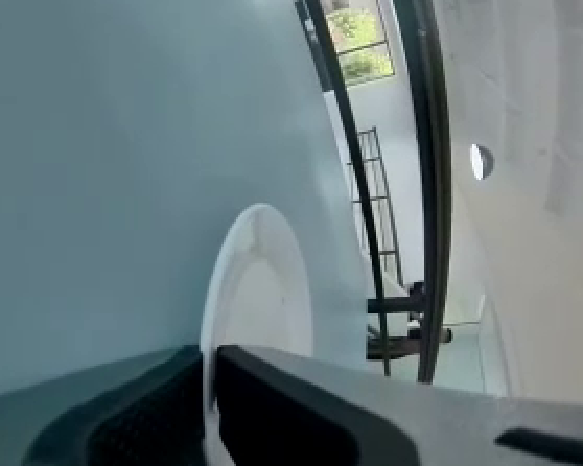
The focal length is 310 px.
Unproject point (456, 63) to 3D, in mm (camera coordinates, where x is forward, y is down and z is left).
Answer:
(6200, -3453, -3715)

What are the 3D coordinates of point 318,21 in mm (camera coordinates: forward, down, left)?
(642, -473, -84)

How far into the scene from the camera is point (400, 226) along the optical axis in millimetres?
6328

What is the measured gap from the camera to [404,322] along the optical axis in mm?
4098

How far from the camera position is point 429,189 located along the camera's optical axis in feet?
2.92

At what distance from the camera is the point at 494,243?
5.06m

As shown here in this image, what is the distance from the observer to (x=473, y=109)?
6256 mm

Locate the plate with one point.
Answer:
[258, 291]

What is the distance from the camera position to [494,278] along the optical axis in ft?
15.10

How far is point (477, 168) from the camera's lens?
4.55 meters

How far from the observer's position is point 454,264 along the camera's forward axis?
5650 millimetres
